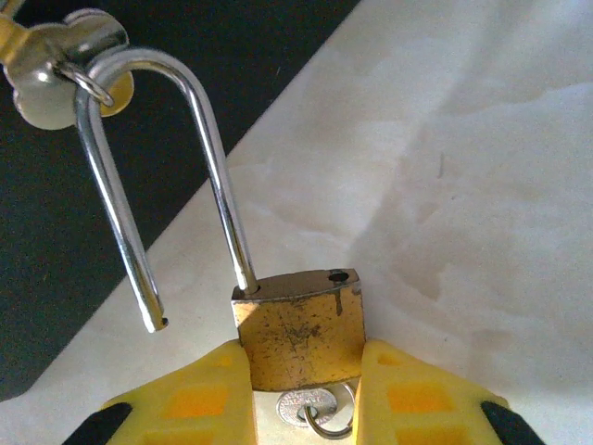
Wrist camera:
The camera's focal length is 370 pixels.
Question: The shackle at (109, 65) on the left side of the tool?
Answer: Yes.

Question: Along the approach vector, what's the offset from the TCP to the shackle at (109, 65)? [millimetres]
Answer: Looks like 5mm.

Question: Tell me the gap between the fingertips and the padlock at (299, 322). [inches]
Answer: 0.6in away.

